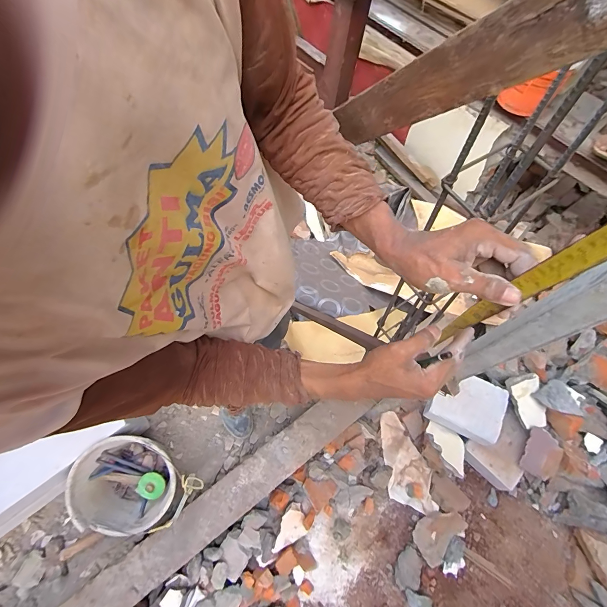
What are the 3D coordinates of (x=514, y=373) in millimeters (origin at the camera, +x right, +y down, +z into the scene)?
(787, 262, 1233)

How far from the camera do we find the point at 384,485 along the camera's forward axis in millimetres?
1213

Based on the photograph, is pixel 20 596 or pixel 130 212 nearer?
pixel 130 212

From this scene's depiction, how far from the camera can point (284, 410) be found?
132.8cm

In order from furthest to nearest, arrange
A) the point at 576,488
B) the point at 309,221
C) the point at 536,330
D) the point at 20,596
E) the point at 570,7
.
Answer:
the point at 309,221 → the point at 576,488 → the point at 20,596 → the point at 536,330 → the point at 570,7

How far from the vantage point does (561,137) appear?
44.74 inches

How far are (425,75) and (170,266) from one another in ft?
0.869

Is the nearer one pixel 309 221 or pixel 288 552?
pixel 288 552

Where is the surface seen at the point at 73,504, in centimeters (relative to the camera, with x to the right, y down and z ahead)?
(-69.9, 61.3, 100.6)

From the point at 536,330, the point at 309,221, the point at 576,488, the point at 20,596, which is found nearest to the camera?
the point at 536,330

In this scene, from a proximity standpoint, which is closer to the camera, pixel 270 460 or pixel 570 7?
pixel 570 7

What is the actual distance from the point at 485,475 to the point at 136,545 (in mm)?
1196

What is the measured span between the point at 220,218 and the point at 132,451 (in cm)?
113.2

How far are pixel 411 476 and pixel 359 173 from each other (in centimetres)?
123.3

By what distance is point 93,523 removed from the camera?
37.79 inches

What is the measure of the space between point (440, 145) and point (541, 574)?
5.385 ft

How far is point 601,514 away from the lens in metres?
1.094

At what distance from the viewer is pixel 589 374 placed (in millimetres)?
1189

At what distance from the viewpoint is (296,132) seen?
1.165 feet

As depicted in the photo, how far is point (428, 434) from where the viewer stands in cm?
119.9

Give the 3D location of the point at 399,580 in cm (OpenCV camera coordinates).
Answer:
(30.6, 88.7, 105.8)

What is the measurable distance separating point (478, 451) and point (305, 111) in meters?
1.277

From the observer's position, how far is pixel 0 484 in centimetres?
104.9
